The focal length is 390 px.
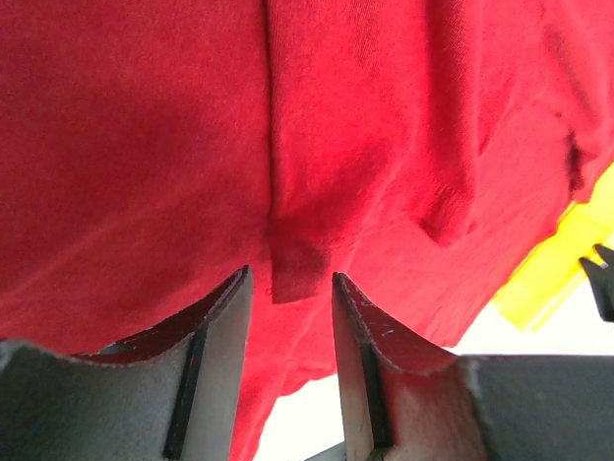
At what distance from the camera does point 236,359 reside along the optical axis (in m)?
0.117

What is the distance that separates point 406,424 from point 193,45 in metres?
0.101

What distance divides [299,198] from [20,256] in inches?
3.84

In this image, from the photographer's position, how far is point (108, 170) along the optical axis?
10.6 centimetres

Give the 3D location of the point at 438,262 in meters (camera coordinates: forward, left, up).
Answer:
(0.321, -0.110, -0.027)

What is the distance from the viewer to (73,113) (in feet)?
0.301

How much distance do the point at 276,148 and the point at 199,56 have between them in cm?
4.3

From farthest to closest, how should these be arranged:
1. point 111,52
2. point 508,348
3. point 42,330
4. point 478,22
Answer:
1. point 508,348
2. point 478,22
3. point 42,330
4. point 111,52

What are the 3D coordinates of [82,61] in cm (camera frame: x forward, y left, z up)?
(8.7, 5.1, 3.9)

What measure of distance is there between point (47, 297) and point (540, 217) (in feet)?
1.643

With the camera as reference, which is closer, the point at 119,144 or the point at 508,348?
the point at 119,144

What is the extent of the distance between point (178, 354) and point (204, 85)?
7.6 centimetres

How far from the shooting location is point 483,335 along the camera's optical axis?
70.7cm

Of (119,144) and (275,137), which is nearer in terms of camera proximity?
(119,144)

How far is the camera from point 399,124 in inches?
6.55

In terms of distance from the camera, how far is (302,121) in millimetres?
139

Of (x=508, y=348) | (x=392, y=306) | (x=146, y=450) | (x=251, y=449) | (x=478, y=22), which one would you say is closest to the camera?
(x=146, y=450)

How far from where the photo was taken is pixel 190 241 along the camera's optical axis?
0.464ft

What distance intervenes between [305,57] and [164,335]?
0.093 m

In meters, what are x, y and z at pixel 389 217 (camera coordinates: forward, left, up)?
(0.220, -0.047, 0.008)

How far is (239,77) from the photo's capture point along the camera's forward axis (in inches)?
4.57

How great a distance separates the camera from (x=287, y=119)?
0.441ft

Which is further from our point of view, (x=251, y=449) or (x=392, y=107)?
(x=251, y=449)
